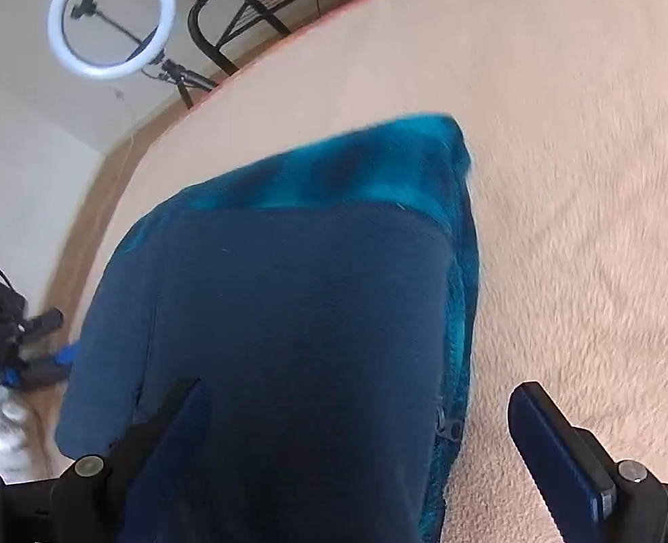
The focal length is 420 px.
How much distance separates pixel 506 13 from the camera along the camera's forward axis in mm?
239

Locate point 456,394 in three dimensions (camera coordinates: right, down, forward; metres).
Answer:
(0.045, 0.046, 0.145)

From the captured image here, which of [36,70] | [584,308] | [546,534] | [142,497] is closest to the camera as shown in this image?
[142,497]

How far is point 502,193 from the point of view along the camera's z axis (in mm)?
185

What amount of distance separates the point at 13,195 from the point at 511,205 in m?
2.835

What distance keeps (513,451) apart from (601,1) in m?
0.273

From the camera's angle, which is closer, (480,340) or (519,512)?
(519,512)

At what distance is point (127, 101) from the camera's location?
1.978 meters

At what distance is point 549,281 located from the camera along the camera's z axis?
0.153 metres

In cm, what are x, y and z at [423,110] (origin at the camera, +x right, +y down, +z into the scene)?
(5.5, -10.1, 24.5)

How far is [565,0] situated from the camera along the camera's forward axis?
0.210 m

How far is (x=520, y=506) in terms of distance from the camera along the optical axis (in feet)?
0.400

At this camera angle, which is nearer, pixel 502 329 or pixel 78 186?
pixel 502 329

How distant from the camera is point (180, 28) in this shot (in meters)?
1.485

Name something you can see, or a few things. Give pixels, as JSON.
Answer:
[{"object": "ring light", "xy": [112, 15]}]

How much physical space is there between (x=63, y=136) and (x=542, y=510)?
118.83 inches

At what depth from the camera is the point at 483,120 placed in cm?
21.2

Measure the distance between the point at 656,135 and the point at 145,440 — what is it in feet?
0.725
